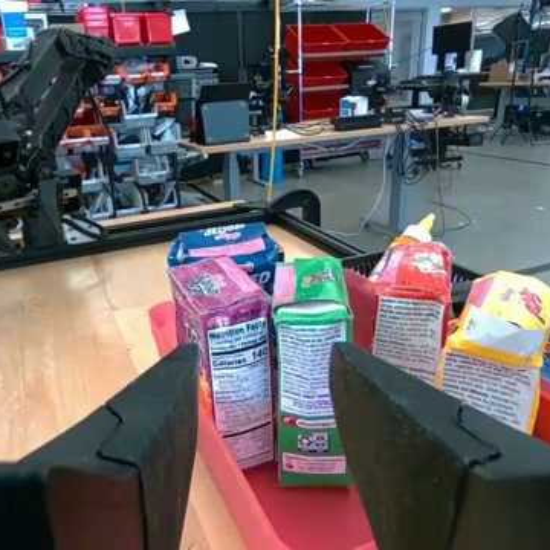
**Question:** teleop check: sideways distance from claw to the carton at (312, 312)? Answer in a sentence.
**Answer:** Seen from the wrist camera, the carton at (312, 312) is offset from the fingertips by 3.6cm to the right.

**Question:** How much does the wrist need to advance for the fingertips to be even with the carton at (312, 312)? Answer in a sentence.
**Answer:** In the pointing direction, the distance still to close between the jaws and the carton at (312, 312) is 12.0cm.

